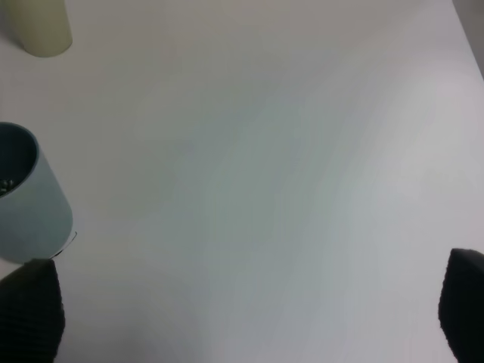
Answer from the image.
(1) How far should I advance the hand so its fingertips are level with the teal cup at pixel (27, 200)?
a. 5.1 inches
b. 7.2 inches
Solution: a
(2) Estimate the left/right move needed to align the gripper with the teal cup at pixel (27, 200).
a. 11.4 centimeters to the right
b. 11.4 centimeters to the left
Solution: b
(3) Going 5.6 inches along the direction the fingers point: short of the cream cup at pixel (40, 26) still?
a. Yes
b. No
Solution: a
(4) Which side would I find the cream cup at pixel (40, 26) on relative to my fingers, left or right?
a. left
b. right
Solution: a
